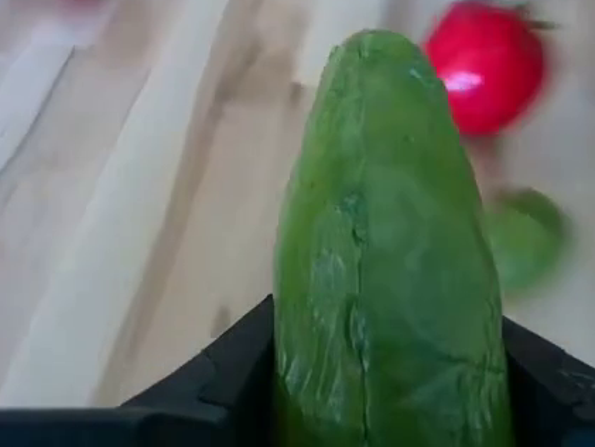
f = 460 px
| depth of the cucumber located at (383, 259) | 67 mm |
